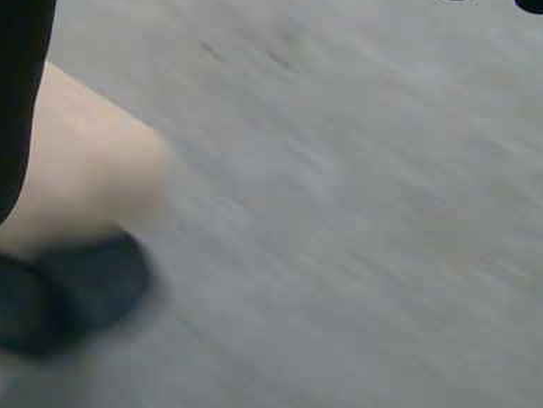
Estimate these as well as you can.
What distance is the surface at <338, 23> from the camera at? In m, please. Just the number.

0.609

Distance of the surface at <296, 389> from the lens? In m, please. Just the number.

0.708

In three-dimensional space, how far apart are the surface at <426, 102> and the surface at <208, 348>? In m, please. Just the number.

0.395

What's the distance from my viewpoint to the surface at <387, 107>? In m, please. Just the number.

0.633

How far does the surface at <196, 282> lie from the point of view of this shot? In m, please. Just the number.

0.672

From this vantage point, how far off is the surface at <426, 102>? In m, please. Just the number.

0.633

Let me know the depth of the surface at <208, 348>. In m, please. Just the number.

0.692

